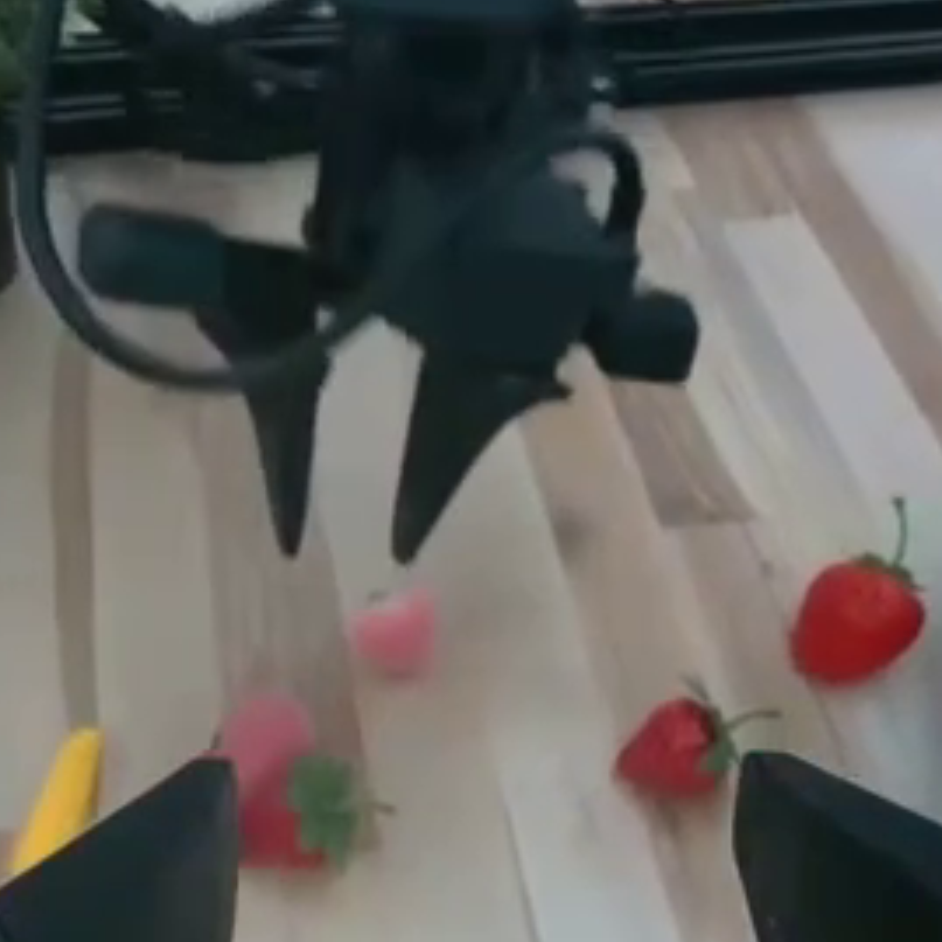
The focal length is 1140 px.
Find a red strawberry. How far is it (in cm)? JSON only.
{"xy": [856, 628], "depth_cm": 39.2}
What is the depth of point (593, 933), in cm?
35.4
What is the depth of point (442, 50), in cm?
28.4
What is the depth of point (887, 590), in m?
0.391
